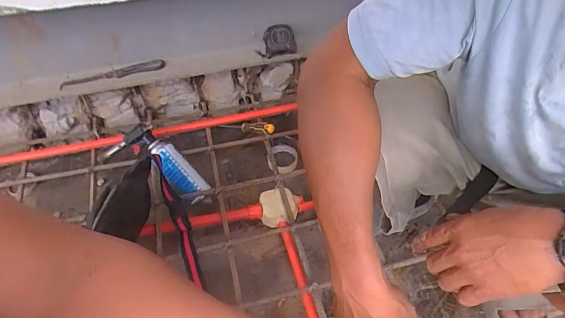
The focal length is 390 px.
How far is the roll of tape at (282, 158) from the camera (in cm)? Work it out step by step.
Edge pixels: (266, 158), (298, 158)
Actual size ≈ 8.9 cm
Size in the image = 298 − 266 = 32 px
Depth = focal length × actual size / size in the image = 390 × 8.9 / 32 = 108.5 cm
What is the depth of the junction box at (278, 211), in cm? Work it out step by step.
Edge pixels: (259, 200), (301, 200)
Actual size ≈ 10.5 cm
Size in the image = 301 − 259 = 42 px
Depth = focal length × actual size / size in the image = 390 × 10.5 / 42 = 97.5 cm
